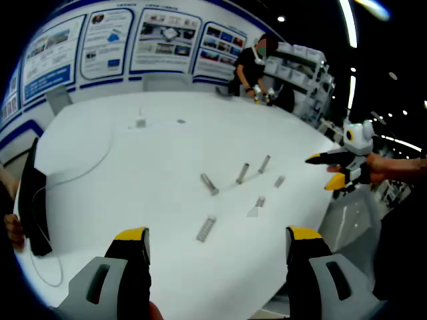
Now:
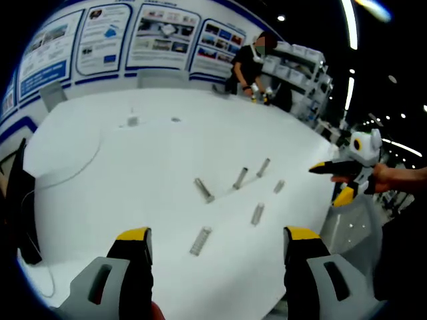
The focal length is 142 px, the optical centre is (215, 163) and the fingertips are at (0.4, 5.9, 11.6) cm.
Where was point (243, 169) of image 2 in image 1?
[245, 165]
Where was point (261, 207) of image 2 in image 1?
[262, 200]
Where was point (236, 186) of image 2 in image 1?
[239, 181]
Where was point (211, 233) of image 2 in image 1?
[216, 222]
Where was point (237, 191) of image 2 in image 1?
[239, 185]
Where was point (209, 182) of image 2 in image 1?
[213, 177]
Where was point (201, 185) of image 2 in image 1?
[206, 179]
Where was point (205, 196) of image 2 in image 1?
[210, 189]
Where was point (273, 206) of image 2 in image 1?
[273, 199]
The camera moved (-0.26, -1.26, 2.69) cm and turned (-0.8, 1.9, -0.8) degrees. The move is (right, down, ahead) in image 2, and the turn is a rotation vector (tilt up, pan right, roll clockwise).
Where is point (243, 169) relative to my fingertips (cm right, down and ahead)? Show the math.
Same point in image 1: (245, 165)
Lens distortion: small
With the camera's turn undone = (245, 165) rotated by (0.8, -1.9, 0.8) degrees = (240, 163)
Parallax in y = 163 − 169 = -6 px, too small to triangulate
Depth by eye ≈ 28.5 cm
Right of the camera = (x − centre x) × depth ÷ focal length = (243 − 215) × 28.5 ÷ 142 = 5.6 cm
Down from the camera = (y − centre y) × depth ÷ focal length = (169 − 163) × 28.5 ÷ 142 = 1.2 cm
From the fingertips = (right, down, depth) − fingertips = (5.6, 1.2, 28.5) − (0.4, 5.9, 11.6) = (5.2, -4.7, 16.9) cm
Between the fingers? no
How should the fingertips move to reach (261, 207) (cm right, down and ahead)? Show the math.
Same point in image 1: (262, 200)
Lens distortion: small
With the camera's turn undone = (262, 200) rotated by (0.8, -1.9, 0.8) degrees = (256, 198)
Parallax in y = 198 − 207 = -9 px, too small to triangulate
Depth by eye ≈ 28.2 cm
Right of the camera ≈ 9.7 cm
Down from the camera ≈ 9.5 cm
From the fingertips = (right, down, depth) − fingertips = (9.7, 9.5, 28.2) − (0.4, 5.9, 11.6) = (9.3, 3.6, 16.6) cm
Between the fingers? no
